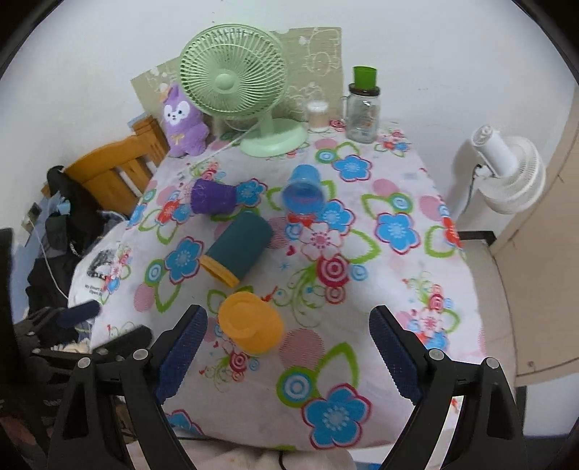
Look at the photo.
Q1. How far away from the viewer does the spot at (138, 120) sit (meters)? Just the number.
A1. 0.505

Q2. I want to know how far the spot at (456, 216) is from the camera. [meters] Just the number.
A2. 0.661

Q3. Which is further into the scene, the spot at (239, 134) or the spot at (308, 115)?
A3. spot at (239, 134)

Q4. Depth ordering question: the spot at (335, 223) in front of the spot at (382, 395) relative to the camera?
A4. no

